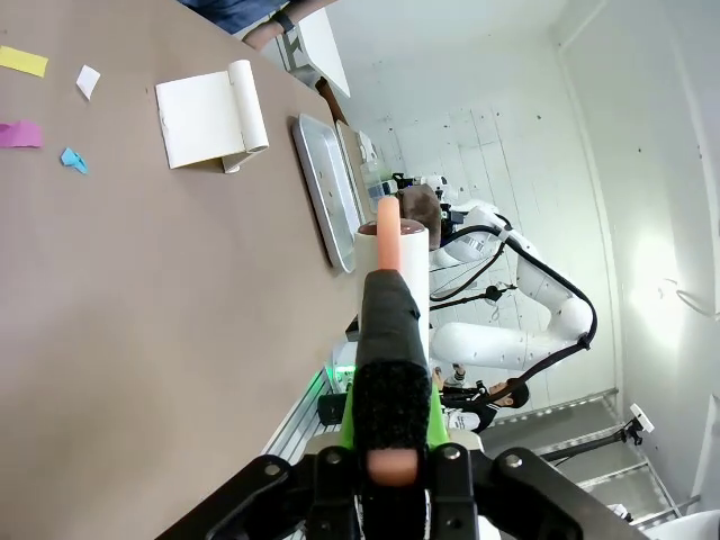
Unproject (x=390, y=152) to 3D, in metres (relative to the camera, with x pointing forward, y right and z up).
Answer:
(3.736, 0.292, 1.167)

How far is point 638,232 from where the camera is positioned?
2.662m

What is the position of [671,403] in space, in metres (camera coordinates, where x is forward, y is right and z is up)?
(2.433, 2.435, -0.995)

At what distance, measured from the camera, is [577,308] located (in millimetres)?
991

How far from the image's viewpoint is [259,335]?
0.511 meters

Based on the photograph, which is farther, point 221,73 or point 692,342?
point 692,342

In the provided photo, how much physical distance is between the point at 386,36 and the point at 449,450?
369.3 centimetres

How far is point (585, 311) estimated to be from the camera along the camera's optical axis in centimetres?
98.6

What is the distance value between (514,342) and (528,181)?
290.4cm

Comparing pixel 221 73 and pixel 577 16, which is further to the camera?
pixel 577 16

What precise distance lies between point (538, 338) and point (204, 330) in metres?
0.888

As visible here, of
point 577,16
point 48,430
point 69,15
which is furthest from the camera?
point 577,16

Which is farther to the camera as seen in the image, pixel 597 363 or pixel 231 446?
pixel 597 363

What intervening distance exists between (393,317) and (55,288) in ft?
0.815

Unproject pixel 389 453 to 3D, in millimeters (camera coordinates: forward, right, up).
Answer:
(101, 8, -47)

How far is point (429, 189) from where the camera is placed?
96.8cm

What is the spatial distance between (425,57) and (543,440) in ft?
12.536

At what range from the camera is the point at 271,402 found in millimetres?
498

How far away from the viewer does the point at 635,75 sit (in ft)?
6.764

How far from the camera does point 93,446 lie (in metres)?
0.230

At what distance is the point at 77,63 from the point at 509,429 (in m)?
4.412

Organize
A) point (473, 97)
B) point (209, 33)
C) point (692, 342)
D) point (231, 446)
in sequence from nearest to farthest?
point (231, 446) → point (209, 33) → point (692, 342) → point (473, 97)

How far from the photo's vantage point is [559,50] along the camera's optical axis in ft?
10.032
